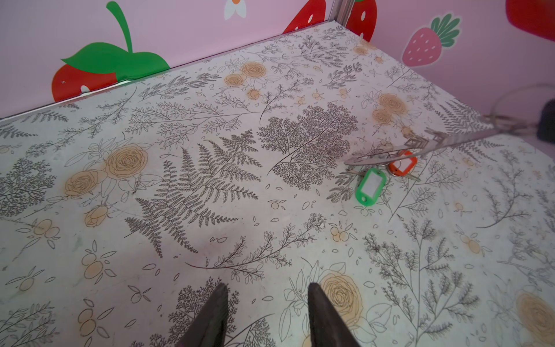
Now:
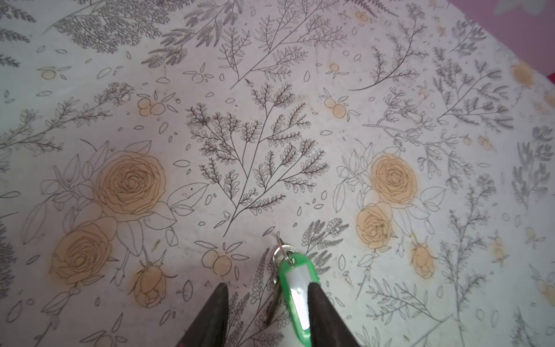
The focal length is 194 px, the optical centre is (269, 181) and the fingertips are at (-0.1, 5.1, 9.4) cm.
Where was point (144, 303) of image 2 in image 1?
out of view
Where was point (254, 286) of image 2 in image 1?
out of view
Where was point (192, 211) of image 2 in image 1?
[384, 329]
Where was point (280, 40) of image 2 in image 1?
[412, 181]
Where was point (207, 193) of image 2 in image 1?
[392, 314]
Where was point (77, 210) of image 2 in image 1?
[308, 316]
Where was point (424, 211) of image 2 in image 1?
out of view
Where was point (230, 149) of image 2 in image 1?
[399, 275]
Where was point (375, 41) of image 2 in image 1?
[485, 184]
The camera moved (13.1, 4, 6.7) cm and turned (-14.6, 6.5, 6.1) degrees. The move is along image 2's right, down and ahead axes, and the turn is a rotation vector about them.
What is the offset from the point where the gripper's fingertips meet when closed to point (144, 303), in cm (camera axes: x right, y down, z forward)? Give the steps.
Match in image 1: out of view, so can't triangulate
Estimated depth: about 10.3 cm
Right of the camera: about -6.6 cm
Down from the camera: about 6.0 cm
Offset = (right, down, depth) - fingertips = (-6.6, 6.0, 10.3) - (-0.1, 5.1, 9.4) = (-6.5, 0.9, 0.9) cm
Between the fingers? no
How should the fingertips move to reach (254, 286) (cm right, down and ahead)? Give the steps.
Match in image 1: out of view, so can't triangulate
Estimated depth: about 11.4 cm
Right of the camera: about -0.9 cm
Down from the camera: about 5.7 cm
Offset = (right, down, depth) - fingertips = (-0.9, 5.7, 11.4) - (-0.1, 5.1, 9.4) = (-0.8, 0.6, 2.0) cm
Between the fingers? no
